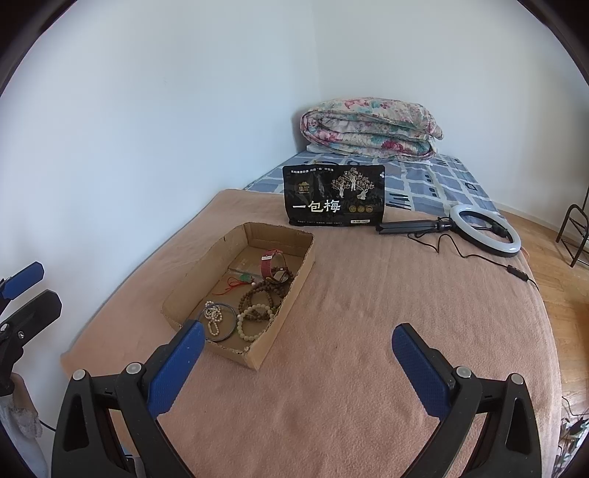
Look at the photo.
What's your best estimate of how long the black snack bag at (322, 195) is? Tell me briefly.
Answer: 23.6cm end to end.
